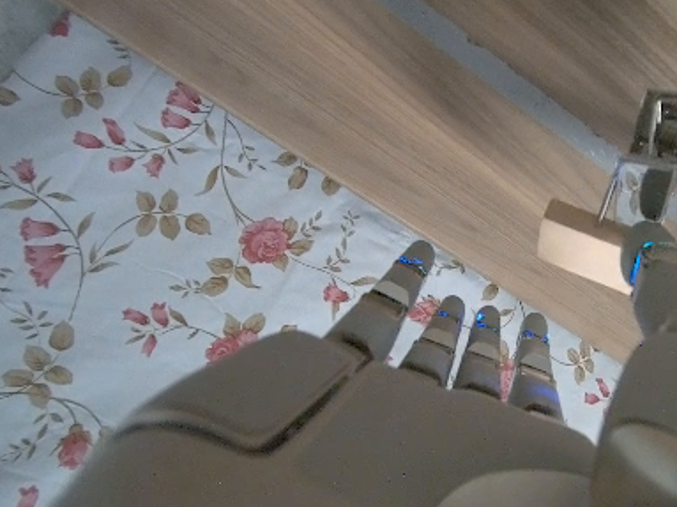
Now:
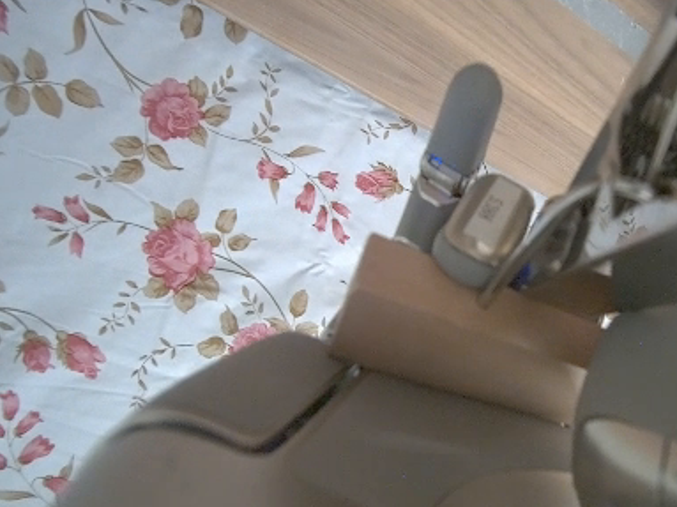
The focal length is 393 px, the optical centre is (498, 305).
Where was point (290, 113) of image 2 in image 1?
[361, 250]
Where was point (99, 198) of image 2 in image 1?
[183, 306]
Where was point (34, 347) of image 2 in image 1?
[75, 441]
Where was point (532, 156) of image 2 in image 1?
[569, 296]
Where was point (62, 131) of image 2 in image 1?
[172, 250]
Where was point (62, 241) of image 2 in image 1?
[138, 341]
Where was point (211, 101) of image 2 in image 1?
[298, 236]
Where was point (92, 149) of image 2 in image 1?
[191, 266]
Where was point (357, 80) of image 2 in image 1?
[423, 227]
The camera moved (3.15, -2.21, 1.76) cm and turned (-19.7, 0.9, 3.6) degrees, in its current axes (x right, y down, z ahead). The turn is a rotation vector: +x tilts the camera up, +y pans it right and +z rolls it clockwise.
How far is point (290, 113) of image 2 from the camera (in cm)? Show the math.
In image 1: (361, 250)
Lens distortion: small, but non-square pixels can throw off triangulation
Depth by eye: about 38.6 cm
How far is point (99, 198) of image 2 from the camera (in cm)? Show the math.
In image 1: (183, 306)
Lens distortion: small, but non-square pixels can throw off triangulation
Depth by eye: about 35.0 cm
